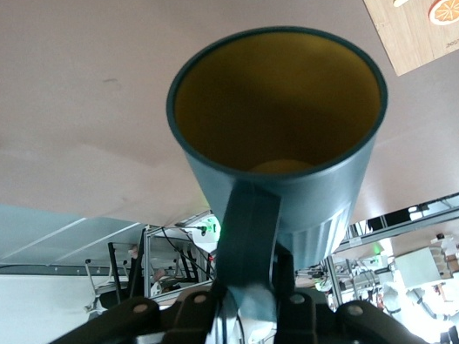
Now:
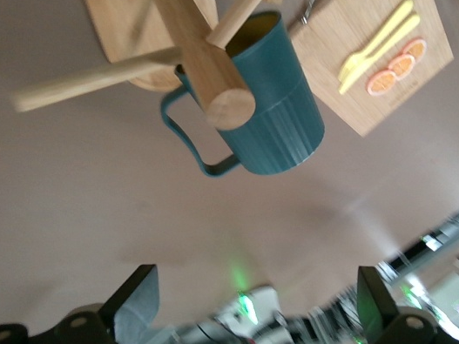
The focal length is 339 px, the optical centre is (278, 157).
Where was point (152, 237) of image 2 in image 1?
[120, 123]
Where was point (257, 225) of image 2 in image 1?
hidden
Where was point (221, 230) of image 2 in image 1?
hidden
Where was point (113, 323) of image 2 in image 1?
on the gripper
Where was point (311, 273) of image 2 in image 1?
hidden
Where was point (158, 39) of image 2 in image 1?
out of view
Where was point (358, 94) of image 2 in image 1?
[416, 15]
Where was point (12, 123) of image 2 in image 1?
out of view
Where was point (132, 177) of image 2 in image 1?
[99, 38]
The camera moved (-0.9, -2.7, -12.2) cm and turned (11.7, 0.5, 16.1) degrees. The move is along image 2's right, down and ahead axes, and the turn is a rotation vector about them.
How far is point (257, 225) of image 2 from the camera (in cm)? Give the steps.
Match in image 1: hidden, so can't triangulate
Estimated depth ≈ 84.6 cm
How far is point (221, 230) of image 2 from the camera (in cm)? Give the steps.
Match in image 1: hidden, so can't triangulate
Estimated depth ≈ 79.2 cm
